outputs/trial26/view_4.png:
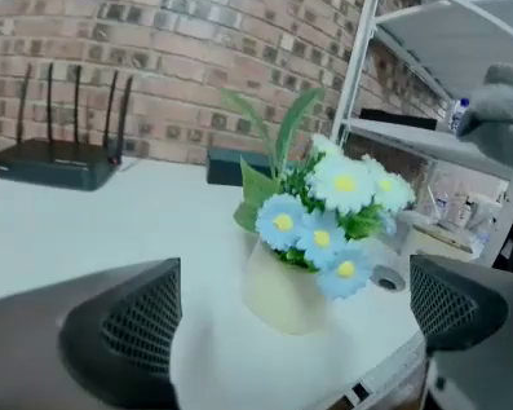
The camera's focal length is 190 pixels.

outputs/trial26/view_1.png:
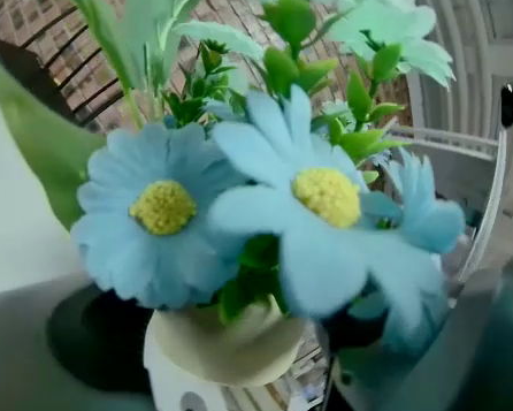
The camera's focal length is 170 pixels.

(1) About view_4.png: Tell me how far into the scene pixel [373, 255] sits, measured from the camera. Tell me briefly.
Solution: Roughly 32.3 centimeters.
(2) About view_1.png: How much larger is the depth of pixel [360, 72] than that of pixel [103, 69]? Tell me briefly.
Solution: Depth difference is 34.2 centimeters.
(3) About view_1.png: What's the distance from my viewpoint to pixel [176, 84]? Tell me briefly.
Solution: Estimated at 38.5 centimeters.
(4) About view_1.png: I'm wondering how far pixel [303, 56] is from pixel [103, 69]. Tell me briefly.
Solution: 66.4 centimeters or so.
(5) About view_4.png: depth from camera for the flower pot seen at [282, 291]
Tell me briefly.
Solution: About 16.8 centimeters from the camera.
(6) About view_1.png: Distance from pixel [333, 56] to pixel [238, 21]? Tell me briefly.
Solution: I get 41.5 centimeters.
